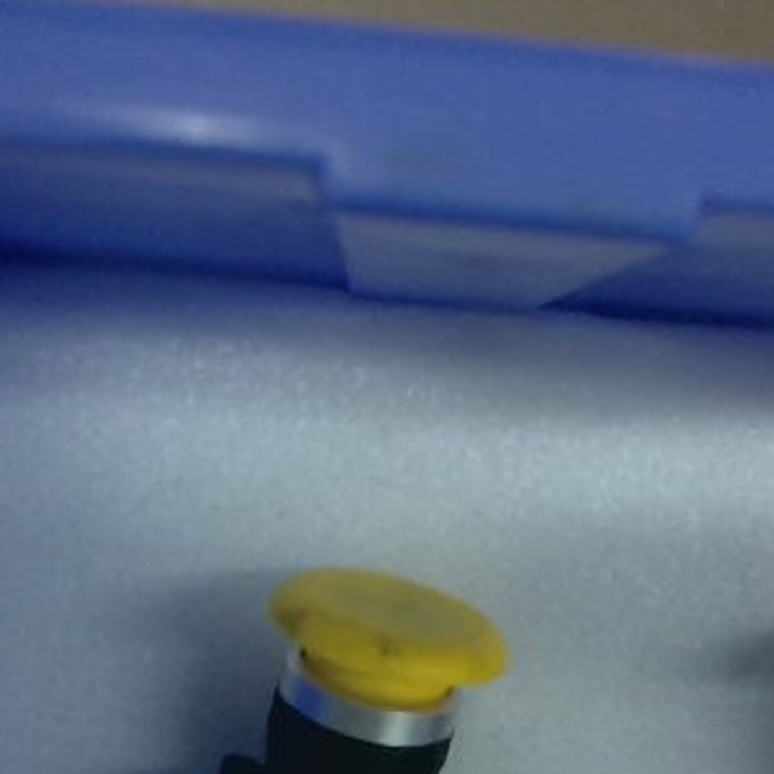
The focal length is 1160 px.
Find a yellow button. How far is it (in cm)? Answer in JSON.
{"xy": [380, 640], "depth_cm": 17.8}
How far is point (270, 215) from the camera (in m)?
0.12
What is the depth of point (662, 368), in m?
0.20
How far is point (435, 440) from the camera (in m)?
0.20
